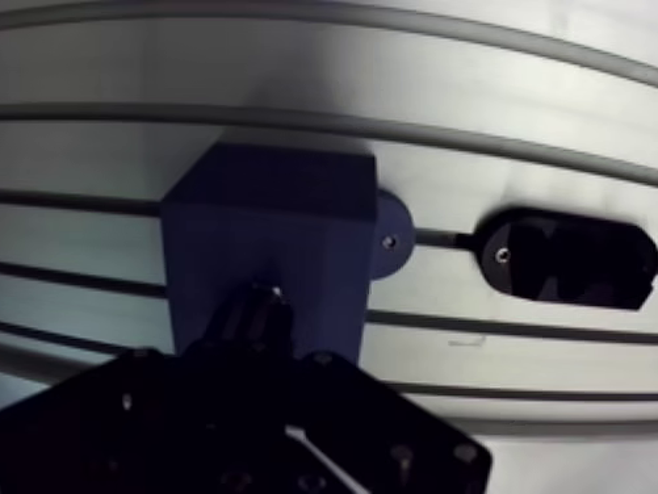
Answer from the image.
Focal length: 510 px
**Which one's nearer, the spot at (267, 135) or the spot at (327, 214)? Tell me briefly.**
It's the spot at (327, 214).

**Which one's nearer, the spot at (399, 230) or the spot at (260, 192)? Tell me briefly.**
It's the spot at (260, 192).

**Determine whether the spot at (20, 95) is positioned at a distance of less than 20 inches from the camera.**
yes

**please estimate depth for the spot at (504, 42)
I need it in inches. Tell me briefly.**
Close to 7.8 inches.

